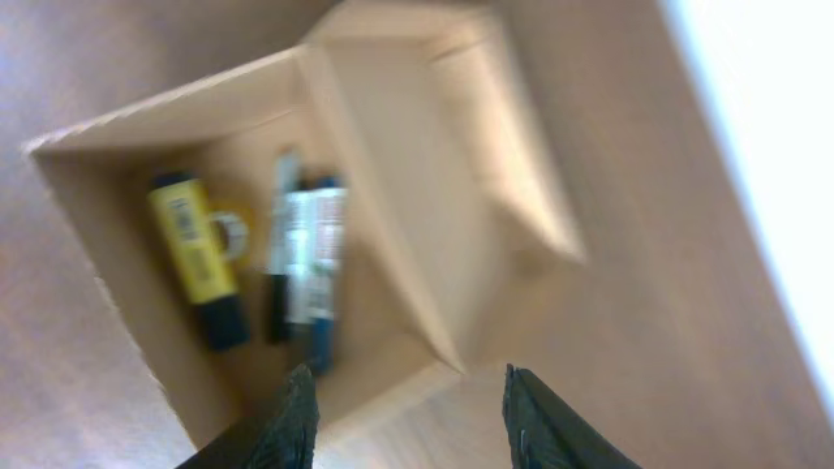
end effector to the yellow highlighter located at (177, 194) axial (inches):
6.8
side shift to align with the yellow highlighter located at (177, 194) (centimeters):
left: 14.7
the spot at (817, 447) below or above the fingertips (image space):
below
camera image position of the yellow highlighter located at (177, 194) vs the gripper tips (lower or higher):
higher
